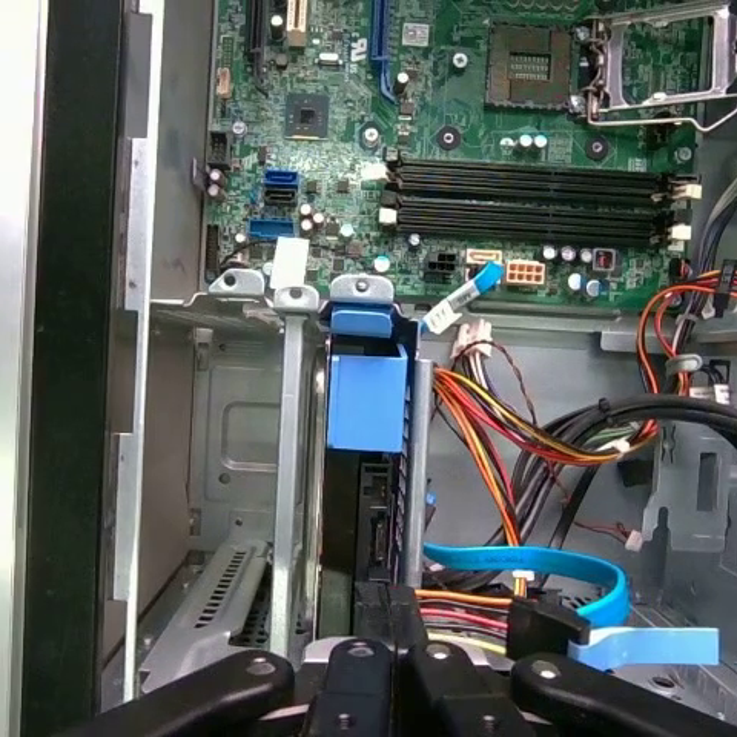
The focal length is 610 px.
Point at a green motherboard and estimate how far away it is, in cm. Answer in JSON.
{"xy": [449, 92], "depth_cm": 30.2}
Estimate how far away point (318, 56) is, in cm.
30.2
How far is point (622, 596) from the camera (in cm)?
14.4
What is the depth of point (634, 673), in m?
0.23
